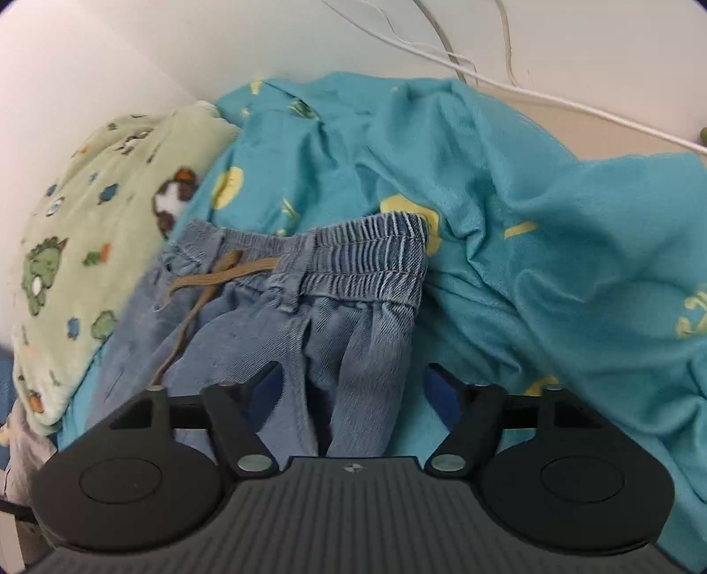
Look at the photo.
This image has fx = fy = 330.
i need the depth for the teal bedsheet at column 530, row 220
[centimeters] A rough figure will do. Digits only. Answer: 12
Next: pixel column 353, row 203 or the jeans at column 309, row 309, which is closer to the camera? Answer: jeans at column 309, row 309
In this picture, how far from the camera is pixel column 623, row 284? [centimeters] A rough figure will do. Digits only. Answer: 9
